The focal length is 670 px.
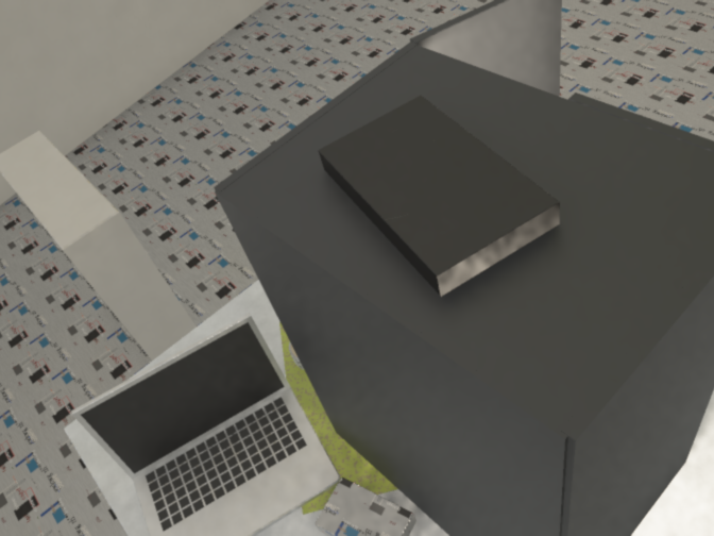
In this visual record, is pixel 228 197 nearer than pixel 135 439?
Yes

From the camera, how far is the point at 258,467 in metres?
1.104

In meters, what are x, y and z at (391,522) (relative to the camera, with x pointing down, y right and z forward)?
(0.374, 0.051, 0.977)

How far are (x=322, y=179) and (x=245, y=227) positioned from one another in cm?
9.8

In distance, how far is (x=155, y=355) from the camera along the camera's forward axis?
2.198 meters

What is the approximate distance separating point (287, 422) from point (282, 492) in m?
0.123

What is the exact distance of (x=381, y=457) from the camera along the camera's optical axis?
0.976 metres

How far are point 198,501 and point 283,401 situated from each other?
0.213 m

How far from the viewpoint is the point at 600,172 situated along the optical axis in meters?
0.613

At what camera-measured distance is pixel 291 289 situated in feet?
2.421

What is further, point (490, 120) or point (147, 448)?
point (147, 448)

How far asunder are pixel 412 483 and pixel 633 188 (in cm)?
53.2

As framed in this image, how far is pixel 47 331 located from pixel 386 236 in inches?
94.42

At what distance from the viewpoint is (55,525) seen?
2.085 m

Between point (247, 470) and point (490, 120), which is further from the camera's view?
point (247, 470)

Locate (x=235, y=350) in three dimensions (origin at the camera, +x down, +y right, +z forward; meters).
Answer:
(0.135, -0.200, 1.097)

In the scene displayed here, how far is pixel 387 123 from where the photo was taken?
679 millimetres

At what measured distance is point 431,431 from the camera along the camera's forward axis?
68.9cm

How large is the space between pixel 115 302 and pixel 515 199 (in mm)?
1660

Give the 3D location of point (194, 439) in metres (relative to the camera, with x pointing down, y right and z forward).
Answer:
(0.298, -0.281, 1.157)

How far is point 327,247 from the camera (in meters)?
0.624
